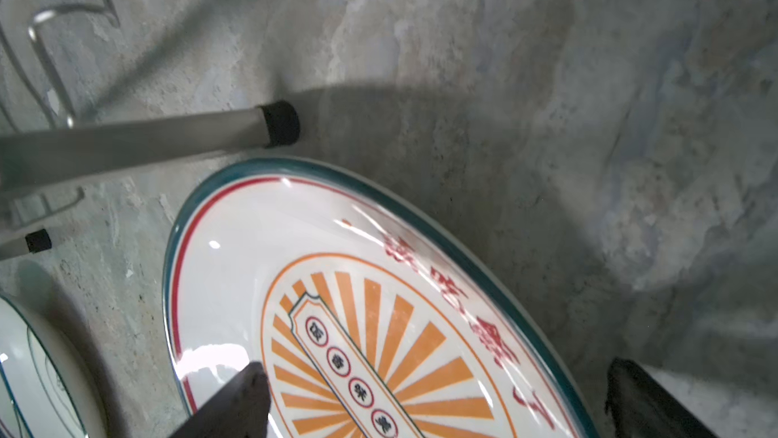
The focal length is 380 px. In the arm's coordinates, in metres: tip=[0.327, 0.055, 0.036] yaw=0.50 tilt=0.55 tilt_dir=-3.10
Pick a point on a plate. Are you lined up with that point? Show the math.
Plate: at (426, 409)
Spot straight below the gripper: (467, 330)
Gap right in the image ≈ -0.017 m
Gap up in the image ≈ -0.037 m
Image right, in the arm's axes = (cos(yaw), sin(yaw)) = (cos(0.50), sin(0.50)) = (0.878, 0.479)
Image up, in the arm's axes = (-sin(yaw), cos(yaw)) = (-0.479, 0.878)
Move = gap right × image right + gap up × image up = -0.017 × (0.878, 0.479) + (-0.037) × (-0.479, 0.878) = (0.003, -0.041) m
Target = tip + move = (0.327, 0.055) + (0.003, -0.041) = (0.330, 0.014) m
Distance to move = √(0.003² + (-0.041)²) = 0.041 m
Lined up (within 0.02 m)? 0.041 ≥ 0.02, so no
